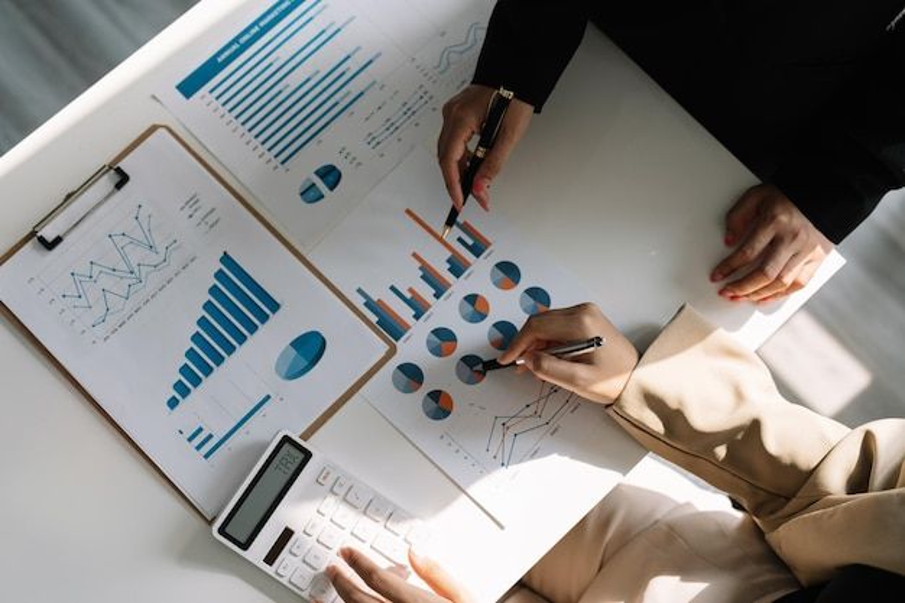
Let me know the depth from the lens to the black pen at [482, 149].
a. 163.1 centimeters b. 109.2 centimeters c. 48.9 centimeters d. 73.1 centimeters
b
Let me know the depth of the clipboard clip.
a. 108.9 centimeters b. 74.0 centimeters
a
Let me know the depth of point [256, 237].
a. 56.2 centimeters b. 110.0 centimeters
b
